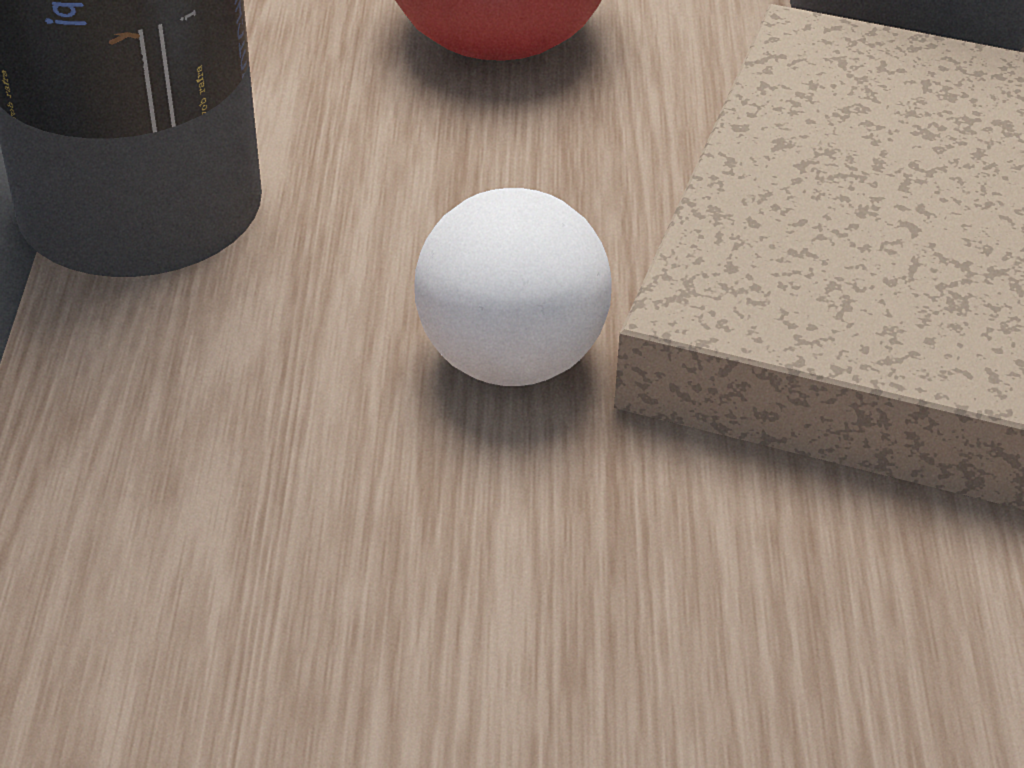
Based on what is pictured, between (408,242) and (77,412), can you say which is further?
(408,242)

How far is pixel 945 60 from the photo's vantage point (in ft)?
1.533

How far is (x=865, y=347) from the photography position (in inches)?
15.32

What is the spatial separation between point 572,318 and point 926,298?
78 mm

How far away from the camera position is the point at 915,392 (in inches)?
14.94

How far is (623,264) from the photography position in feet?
1.458

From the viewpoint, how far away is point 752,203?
42.4cm

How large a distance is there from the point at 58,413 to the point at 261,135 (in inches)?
4.26

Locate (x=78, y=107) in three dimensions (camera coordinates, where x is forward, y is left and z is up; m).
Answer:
(0.405, 0.094, 0.060)

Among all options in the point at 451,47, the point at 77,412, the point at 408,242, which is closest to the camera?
the point at 77,412

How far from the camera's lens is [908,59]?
1.533ft

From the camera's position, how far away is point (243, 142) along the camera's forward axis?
43.7 centimetres

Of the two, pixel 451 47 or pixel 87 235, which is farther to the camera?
pixel 451 47

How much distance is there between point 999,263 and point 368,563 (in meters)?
0.154

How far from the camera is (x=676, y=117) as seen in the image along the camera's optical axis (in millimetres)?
488

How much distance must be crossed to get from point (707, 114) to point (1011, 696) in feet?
0.633

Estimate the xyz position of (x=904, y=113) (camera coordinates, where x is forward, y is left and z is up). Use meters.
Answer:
(0.450, -0.095, 0.065)

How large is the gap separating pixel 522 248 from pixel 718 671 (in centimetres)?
9.5

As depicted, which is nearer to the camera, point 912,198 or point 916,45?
point 912,198

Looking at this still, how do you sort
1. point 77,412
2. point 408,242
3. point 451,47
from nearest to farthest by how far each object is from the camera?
point 77,412, point 408,242, point 451,47

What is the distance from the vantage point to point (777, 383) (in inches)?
15.23

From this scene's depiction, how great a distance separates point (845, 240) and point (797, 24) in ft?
0.287

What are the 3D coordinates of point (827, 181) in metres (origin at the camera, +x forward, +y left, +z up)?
(0.430, -0.073, 0.047)
